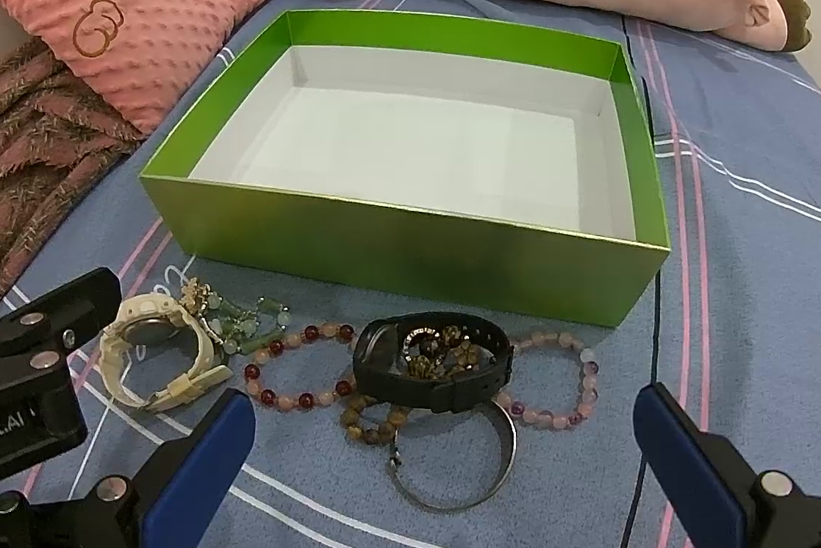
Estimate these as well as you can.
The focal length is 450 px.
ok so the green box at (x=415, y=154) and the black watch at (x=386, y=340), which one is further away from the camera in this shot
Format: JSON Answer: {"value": "green box"}
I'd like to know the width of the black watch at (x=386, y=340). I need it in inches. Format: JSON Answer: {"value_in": 2.8}
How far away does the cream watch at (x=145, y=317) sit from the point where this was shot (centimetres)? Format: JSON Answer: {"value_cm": 19.9}
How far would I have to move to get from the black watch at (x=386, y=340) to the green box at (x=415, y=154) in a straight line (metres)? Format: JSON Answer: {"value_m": 0.159}
